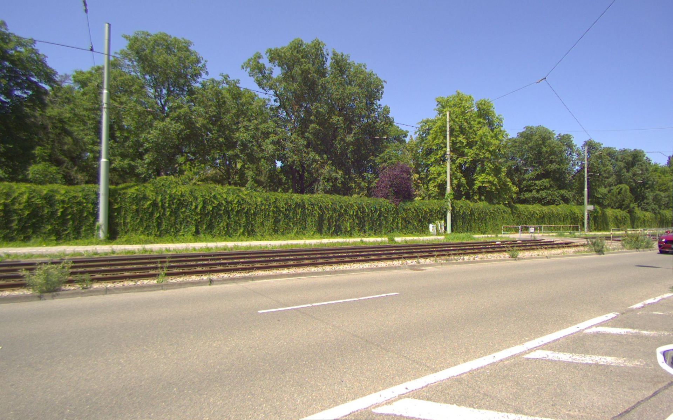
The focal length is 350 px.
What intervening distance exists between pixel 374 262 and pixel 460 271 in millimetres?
2632

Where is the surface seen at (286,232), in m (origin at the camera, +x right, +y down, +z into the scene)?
(-3.38, 1.20, 22.06)

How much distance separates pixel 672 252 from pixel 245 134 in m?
26.1

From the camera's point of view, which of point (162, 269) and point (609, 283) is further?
point (162, 269)

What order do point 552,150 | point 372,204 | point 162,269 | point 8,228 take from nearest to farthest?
point 162,269, point 8,228, point 372,204, point 552,150

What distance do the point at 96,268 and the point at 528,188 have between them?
5917 cm

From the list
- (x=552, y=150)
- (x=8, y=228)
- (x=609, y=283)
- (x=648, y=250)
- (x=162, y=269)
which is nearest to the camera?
(x=609, y=283)

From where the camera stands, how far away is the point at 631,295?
660cm

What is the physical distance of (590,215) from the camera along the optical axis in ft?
150

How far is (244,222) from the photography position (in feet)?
68.3

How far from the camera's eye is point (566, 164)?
45980 millimetres

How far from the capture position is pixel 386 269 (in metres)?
10.2

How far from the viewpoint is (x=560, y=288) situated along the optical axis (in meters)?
7.30

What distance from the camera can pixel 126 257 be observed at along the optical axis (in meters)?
12.4

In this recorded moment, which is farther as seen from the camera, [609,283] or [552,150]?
[552,150]

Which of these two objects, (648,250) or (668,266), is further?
(648,250)

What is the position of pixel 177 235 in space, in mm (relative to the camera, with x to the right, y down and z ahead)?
(-8599, 1197, 18416)

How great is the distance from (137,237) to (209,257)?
7.12 meters

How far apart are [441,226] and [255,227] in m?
16.6

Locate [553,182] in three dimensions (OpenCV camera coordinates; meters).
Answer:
(29.31, -3.92, 47.05)

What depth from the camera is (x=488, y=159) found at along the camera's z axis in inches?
1383

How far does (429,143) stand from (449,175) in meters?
4.67

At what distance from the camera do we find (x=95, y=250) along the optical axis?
12.8m
